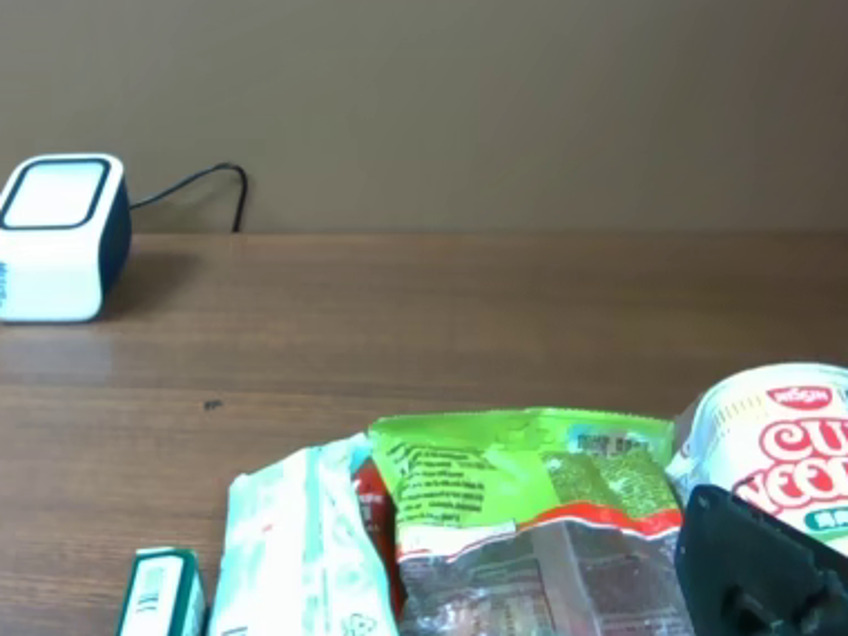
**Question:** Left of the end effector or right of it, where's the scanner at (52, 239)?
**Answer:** left

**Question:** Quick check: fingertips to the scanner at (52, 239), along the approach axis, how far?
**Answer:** 37.9 centimetres

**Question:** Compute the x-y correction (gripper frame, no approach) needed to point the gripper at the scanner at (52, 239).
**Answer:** 19.2 centimetres to the left; 12.6 centimetres down

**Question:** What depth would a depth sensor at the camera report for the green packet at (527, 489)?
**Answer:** 30.1 centimetres

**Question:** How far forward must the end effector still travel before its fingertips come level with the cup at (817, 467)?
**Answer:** 12.1 centimetres

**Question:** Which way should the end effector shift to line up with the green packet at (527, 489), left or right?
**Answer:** right

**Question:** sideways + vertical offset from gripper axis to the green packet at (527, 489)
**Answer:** 8.1 centimetres to the right; 14.4 centimetres down

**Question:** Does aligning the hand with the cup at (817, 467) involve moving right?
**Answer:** yes

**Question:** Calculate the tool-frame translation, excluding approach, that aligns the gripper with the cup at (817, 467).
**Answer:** 16.5 centimetres to the right; 9.7 centimetres down

